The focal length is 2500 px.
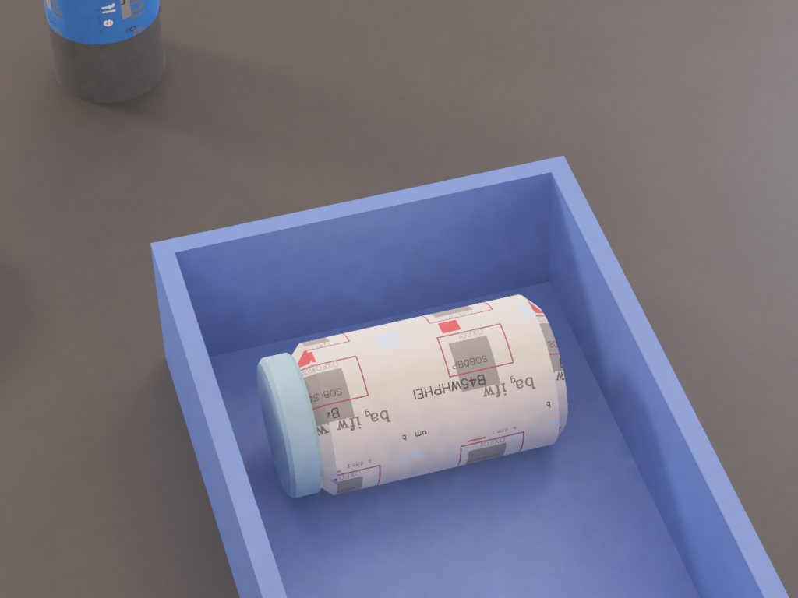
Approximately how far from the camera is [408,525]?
1.119 meters

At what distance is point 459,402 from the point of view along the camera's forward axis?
1.096 metres

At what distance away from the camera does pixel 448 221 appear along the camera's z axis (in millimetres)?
1181

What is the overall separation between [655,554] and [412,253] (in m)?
0.191

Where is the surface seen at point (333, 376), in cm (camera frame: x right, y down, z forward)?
(-2.9, 3.4, 109.1)

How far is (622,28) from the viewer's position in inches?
54.03

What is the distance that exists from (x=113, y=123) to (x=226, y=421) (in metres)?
0.306

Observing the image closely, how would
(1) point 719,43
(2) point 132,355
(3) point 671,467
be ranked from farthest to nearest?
(1) point 719,43
(2) point 132,355
(3) point 671,467

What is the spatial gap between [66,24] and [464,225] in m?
0.262

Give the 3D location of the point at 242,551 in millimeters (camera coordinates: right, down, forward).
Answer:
(-65, 105, 1039)

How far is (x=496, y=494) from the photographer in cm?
113.1

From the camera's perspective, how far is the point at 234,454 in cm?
105.6

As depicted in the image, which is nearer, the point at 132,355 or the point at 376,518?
the point at 376,518

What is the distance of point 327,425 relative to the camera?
108.6cm

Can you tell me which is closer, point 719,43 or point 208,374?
point 208,374

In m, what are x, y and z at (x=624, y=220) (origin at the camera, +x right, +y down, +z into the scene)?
(0.114, -0.039, 1.262)

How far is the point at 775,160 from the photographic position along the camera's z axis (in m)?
1.291

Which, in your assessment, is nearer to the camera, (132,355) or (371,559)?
(371,559)

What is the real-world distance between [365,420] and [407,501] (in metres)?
0.060

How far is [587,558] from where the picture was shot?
110.3 cm

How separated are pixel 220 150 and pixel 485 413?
27.8 centimetres

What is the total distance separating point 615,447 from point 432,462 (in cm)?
9.3

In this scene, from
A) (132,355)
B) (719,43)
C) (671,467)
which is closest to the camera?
(671,467)
